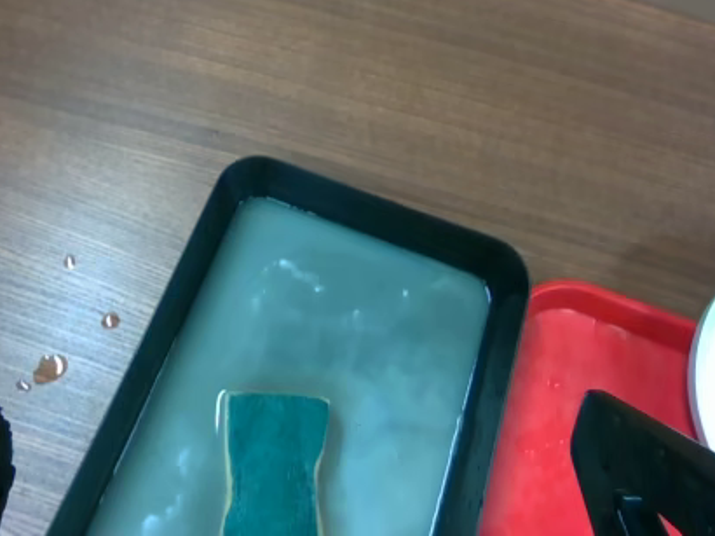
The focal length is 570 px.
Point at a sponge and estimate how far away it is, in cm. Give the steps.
Position in the image: (278, 423)
Edge pixels: (229, 464), (316, 466)
Apparent size = √((316 - 229)² + (466 - 464)²) = 87 px
Real size ≈ 4.5 cm
Distance from the camera = focal length × real size / apparent size = 570 × 4.5 / 87 = 29.5 cm
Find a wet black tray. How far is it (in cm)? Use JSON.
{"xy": [258, 177], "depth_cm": 35.4}
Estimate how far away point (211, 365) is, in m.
0.329
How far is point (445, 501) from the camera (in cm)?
30.2
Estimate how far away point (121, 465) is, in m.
0.305
